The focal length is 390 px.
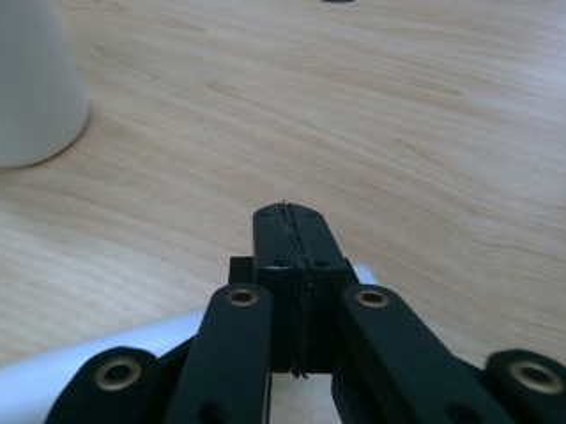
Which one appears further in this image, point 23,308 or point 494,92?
point 494,92

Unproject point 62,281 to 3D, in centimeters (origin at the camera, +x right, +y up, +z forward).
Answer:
(-9.3, -2.9, 15.4)

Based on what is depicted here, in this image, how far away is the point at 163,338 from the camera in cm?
11.9

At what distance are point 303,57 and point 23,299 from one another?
212 millimetres

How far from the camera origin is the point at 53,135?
0.186 m

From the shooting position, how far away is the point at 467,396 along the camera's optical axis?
51mm

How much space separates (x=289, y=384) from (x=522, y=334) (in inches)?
3.62

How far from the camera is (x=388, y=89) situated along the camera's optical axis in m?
0.240

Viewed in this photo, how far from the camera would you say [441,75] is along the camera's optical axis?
25.1 centimetres

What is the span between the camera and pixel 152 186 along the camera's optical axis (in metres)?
0.186

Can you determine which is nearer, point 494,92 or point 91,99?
point 91,99

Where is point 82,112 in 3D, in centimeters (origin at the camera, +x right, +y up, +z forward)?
(-10.9, 5.4, 20.0)

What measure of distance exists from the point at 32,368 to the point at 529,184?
0.226 meters

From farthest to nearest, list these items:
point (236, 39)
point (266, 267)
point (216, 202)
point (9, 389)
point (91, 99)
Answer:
point (236, 39) → point (91, 99) → point (216, 202) → point (9, 389) → point (266, 267)

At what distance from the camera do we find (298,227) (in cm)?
9.6

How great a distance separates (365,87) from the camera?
24.0cm

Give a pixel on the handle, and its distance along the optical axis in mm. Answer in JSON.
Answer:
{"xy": [11, 378], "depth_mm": 108}

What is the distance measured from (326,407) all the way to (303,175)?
10.6 centimetres
